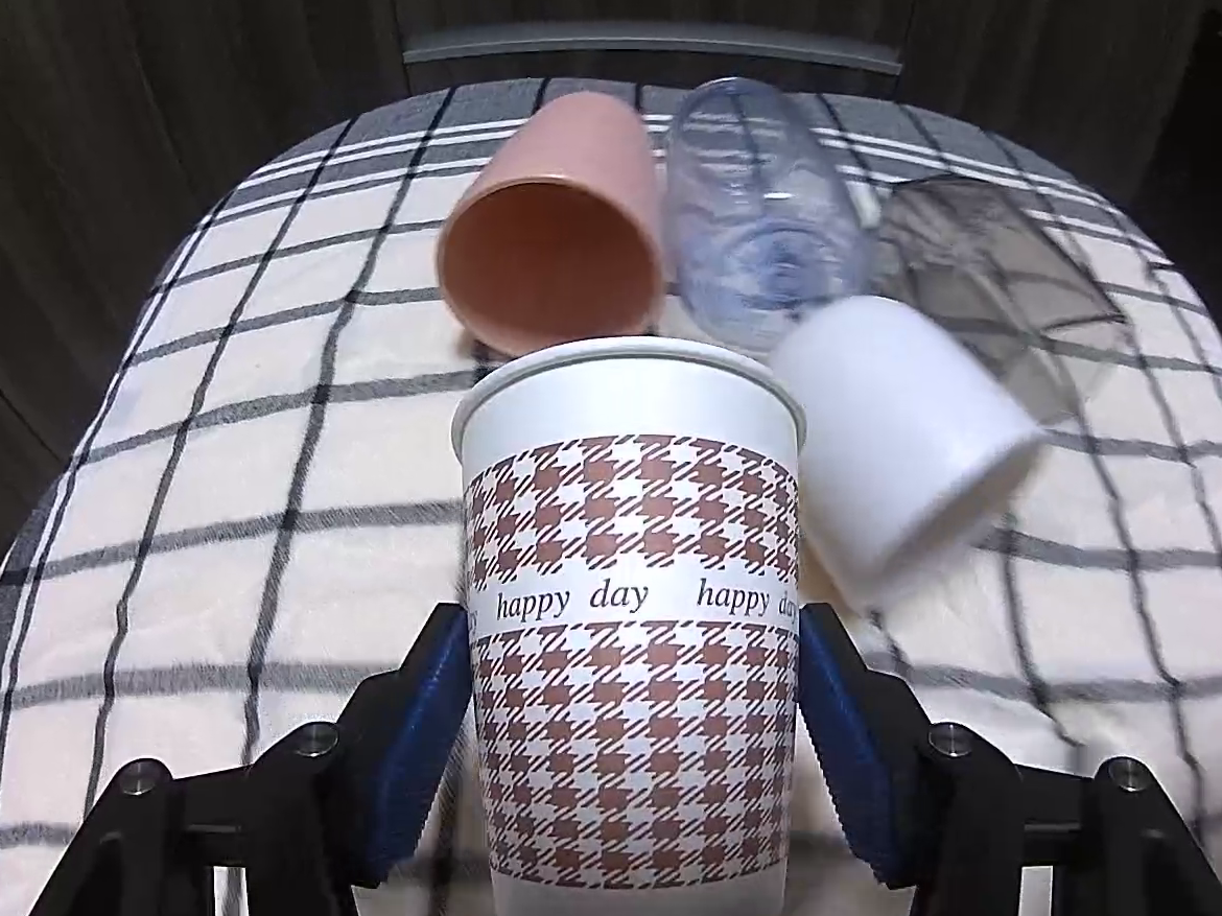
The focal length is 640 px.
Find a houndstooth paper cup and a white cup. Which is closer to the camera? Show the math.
Houndstooth paper cup: at (633, 633), depth ≈ 8.6 cm
White cup: at (901, 432), depth ≈ 13.3 cm
Comparison: 8.6 < 13.3
Closer to the camera: houndstooth paper cup
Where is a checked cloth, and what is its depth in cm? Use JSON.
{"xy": [169, 529], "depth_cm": 17.8}
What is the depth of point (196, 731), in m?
0.139
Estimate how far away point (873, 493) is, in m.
0.134
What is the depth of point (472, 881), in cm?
12.5
